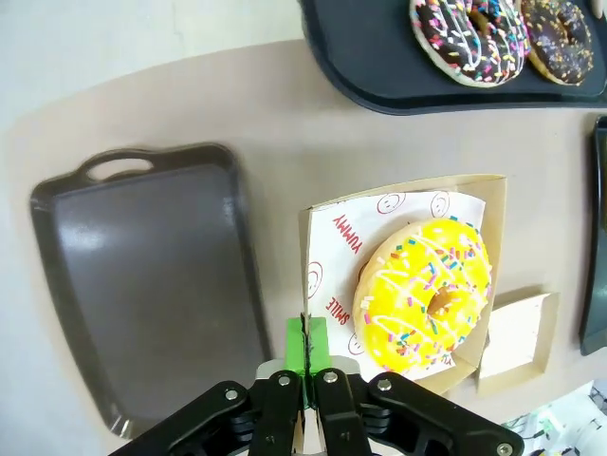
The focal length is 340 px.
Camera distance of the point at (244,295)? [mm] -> 387 millimetres
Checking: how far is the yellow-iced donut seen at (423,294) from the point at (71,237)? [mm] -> 412 millimetres
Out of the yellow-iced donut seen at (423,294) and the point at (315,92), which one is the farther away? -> the point at (315,92)
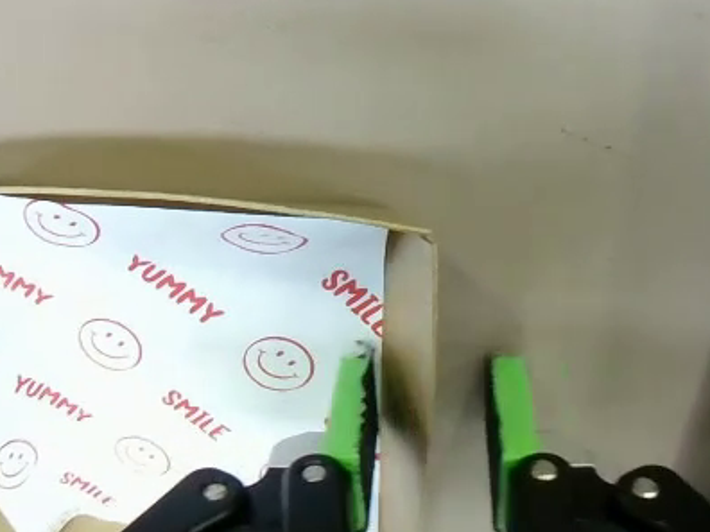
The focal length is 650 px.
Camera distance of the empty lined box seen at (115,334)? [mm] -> 162 millimetres
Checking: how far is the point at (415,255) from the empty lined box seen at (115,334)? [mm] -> 82 millimetres
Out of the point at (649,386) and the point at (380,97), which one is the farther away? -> the point at (649,386)
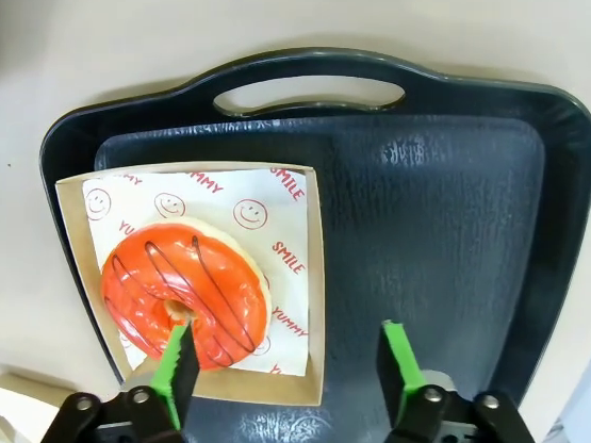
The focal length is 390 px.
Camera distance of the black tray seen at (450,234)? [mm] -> 197 millimetres
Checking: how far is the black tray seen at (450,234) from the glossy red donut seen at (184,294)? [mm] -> 142 millimetres
